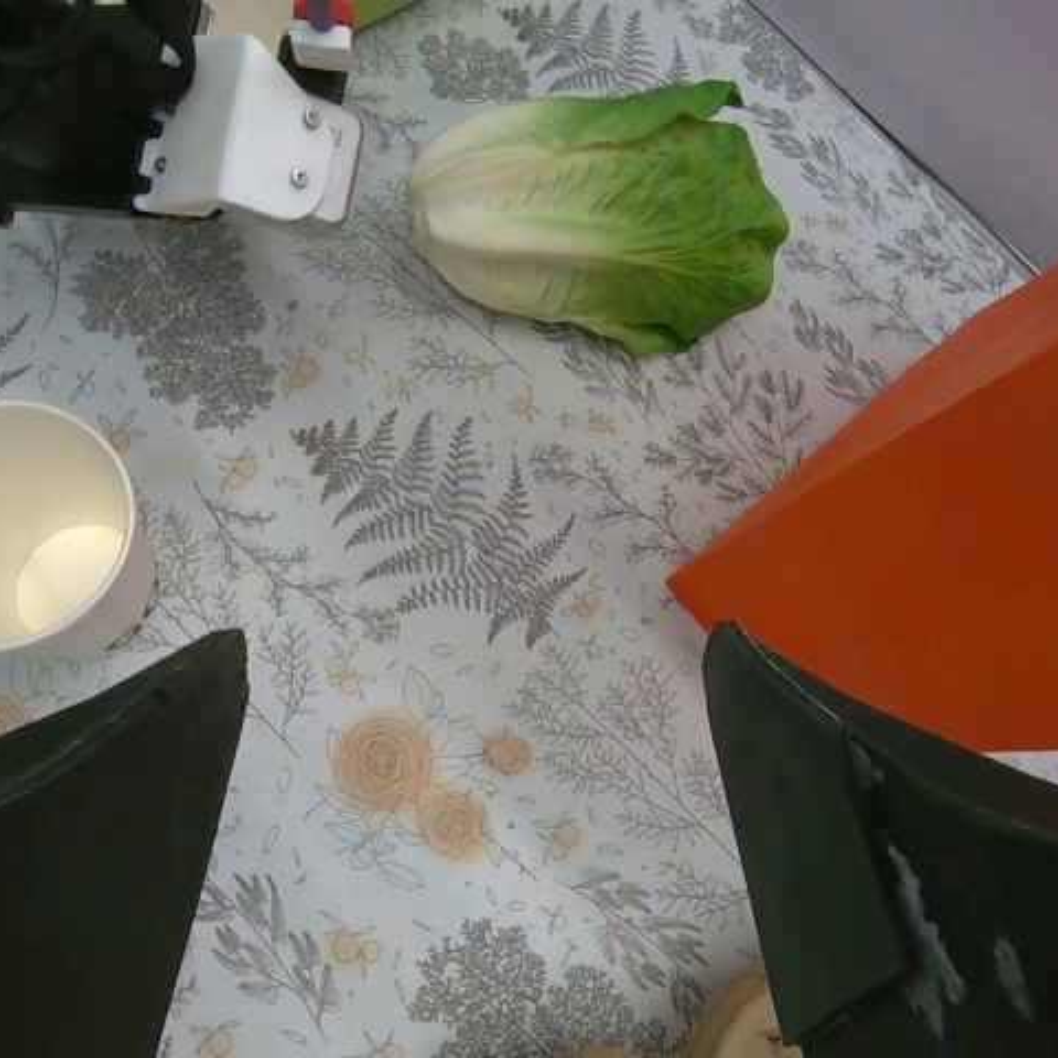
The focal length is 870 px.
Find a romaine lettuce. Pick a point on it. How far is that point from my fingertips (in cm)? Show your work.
Where the fingertips would meet: pixel (475, 650), depth ≈ 14.9 cm
Romaine lettuce: pixel (605, 210), depth ≈ 39.6 cm
Forward = object depth - fingertip depth = 39.6 - 14.9 = 24.7 cm
Right of the fingertips ≈ 5.7 cm
Down from the fingertips ≈ -16.9 cm
Straight-line distance = √(forward² + right² + down²) = √(24.7² + 5.7² + (-16.9)²) = 30.5 cm
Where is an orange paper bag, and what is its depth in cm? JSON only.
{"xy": [1012, 530], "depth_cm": 22.6}
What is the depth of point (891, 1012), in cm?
8.4
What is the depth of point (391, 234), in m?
0.46
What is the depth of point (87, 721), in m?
0.10
